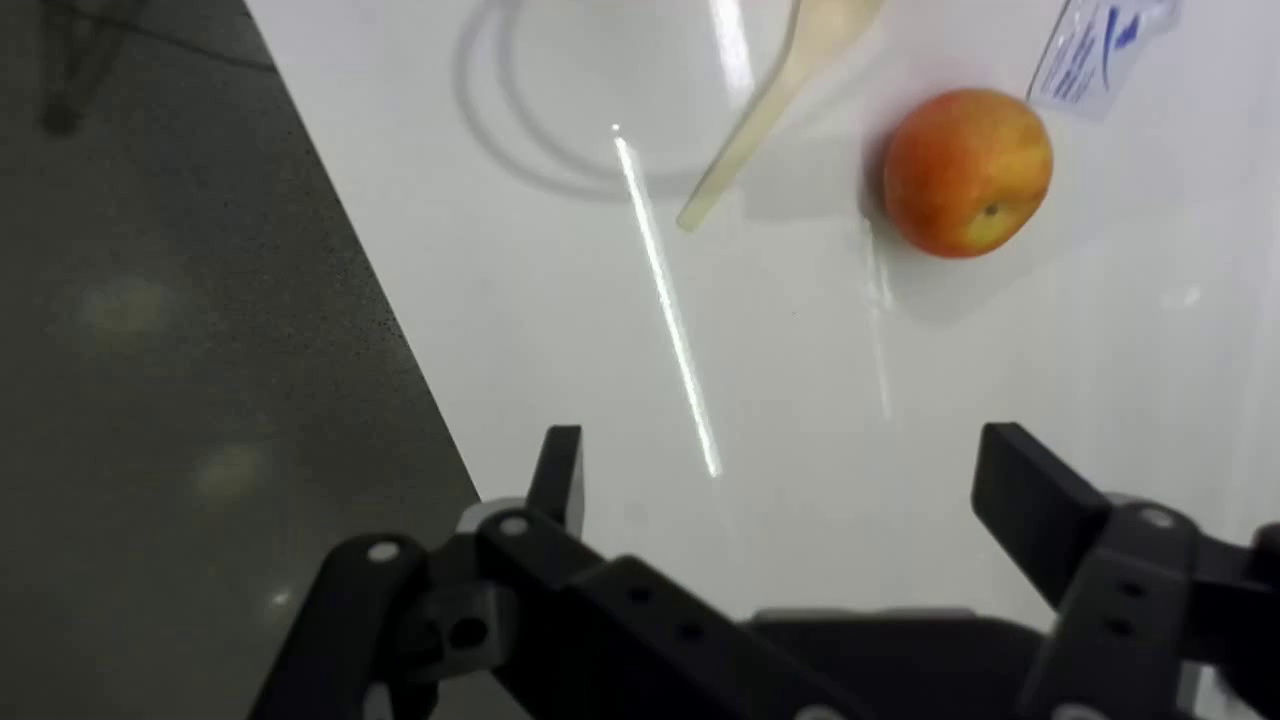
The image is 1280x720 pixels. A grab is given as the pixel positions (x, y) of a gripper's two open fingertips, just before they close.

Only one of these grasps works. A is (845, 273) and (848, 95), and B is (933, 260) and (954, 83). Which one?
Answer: B

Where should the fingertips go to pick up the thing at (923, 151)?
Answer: [[910, 258], [1008, 78]]

